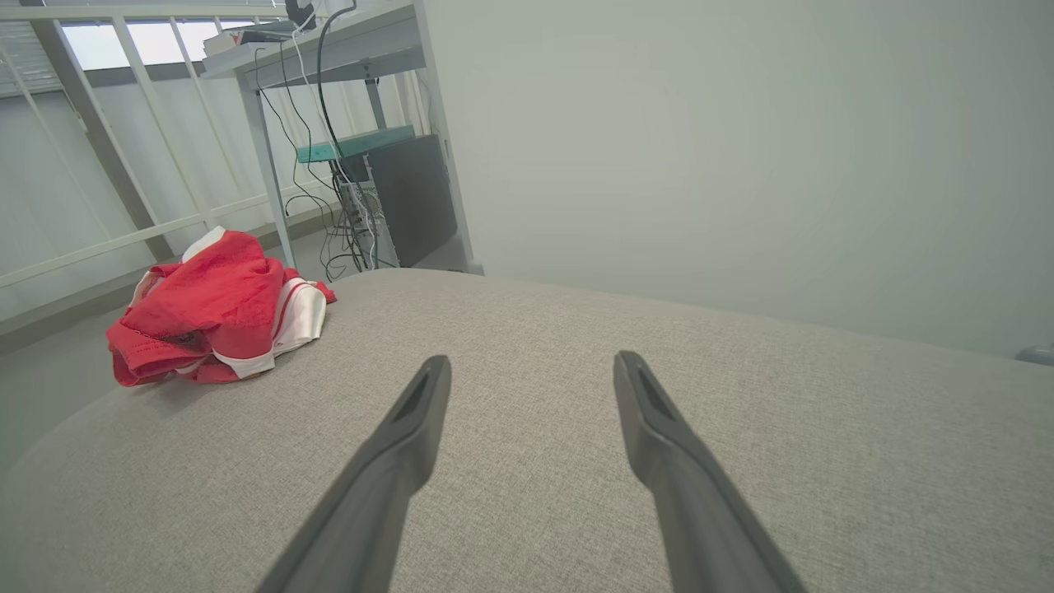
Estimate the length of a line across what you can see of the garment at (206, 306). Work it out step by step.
True size ≈ 12.5 cm
Opposite edges: (178, 263), (251, 377)
Apparent size = √((251 − 178)² + (377 − 263)²) = 135 px
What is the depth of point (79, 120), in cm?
172.0
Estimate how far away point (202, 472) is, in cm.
28.4
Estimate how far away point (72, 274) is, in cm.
182.3
